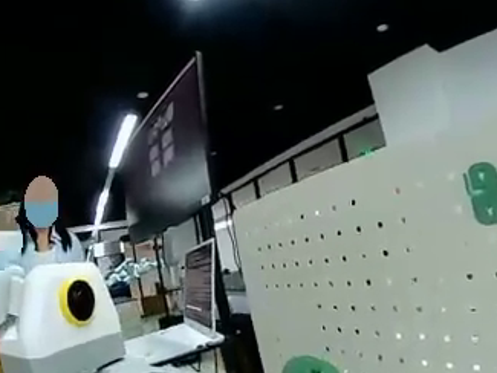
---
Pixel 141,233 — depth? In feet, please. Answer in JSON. {"answer_ft": 3.2}
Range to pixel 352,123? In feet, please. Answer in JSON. {"answer_ft": 12.5}
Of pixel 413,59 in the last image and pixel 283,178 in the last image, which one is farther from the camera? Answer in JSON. {"answer": "pixel 283,178 in the last image"}
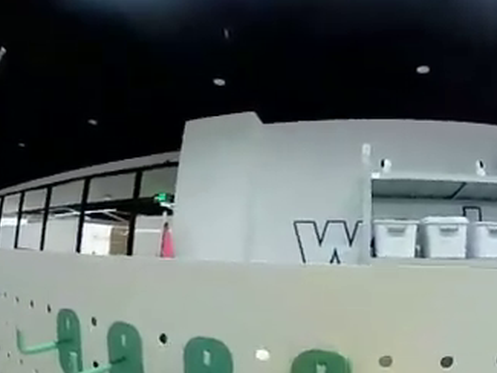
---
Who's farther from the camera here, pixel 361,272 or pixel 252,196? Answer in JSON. {"answer": "pixel 252,196"}
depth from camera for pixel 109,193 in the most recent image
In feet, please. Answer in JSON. {"answer_ft": 13.6}
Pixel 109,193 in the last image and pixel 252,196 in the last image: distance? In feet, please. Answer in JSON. {"answer_ft": 7.7}
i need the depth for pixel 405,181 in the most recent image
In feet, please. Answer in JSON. {"answer_ft": 6.5}
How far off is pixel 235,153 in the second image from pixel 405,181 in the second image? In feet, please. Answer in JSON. {"answer_ft": 4.9}
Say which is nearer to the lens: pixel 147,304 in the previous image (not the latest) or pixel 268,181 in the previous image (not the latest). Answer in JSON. {"answer": "pixel 147,304 in the previous image (not the latest)"}
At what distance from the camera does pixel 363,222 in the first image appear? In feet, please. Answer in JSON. {"answer_ft": 0.9}
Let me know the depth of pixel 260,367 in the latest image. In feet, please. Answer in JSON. {"answer_ft": 0.4}
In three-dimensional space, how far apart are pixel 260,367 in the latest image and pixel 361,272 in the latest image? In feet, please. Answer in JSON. {"answer_ft": 0.2}
